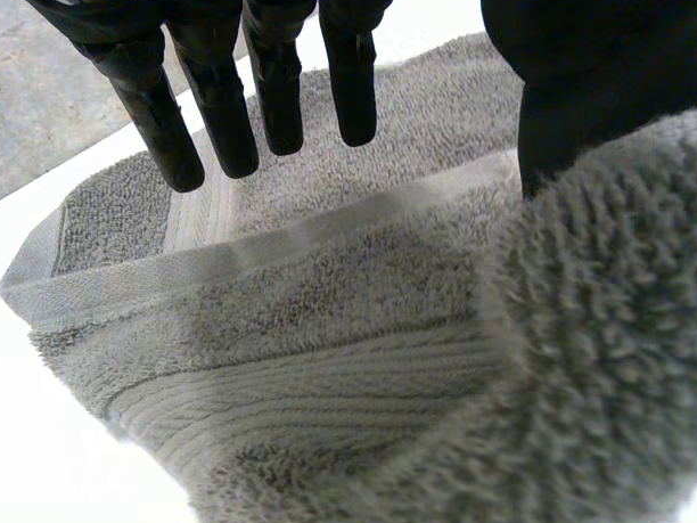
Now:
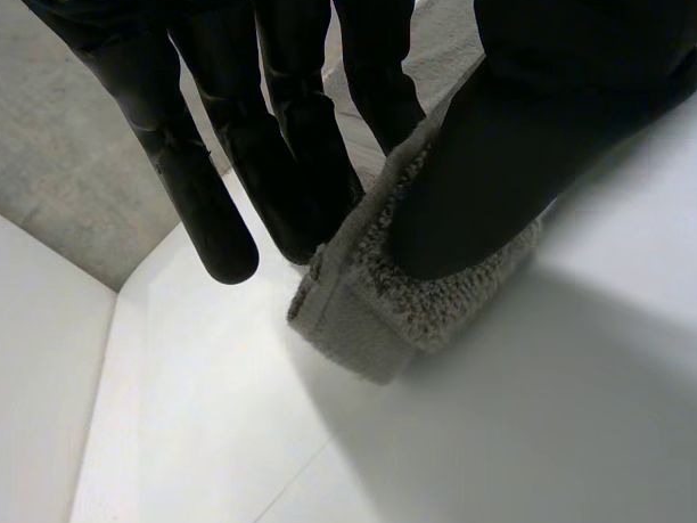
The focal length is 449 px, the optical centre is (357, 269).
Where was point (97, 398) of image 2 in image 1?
out of view
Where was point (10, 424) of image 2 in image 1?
out of view
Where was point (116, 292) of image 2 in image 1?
out of view
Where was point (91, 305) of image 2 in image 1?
out of view
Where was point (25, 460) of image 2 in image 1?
out of view
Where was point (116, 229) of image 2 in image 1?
out of view
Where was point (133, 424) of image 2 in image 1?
out of view
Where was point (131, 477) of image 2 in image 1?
out of view
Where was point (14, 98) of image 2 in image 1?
out of view
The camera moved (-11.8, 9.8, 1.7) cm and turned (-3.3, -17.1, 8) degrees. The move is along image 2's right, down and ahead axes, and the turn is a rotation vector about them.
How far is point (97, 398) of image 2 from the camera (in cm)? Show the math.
In image 1: out of view, so can't triangulate
Depth ≈ 39.2 cm
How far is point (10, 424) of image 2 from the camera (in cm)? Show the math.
In image 1: out of view, so can't triangulate
Depth ≈ 31.4 cm
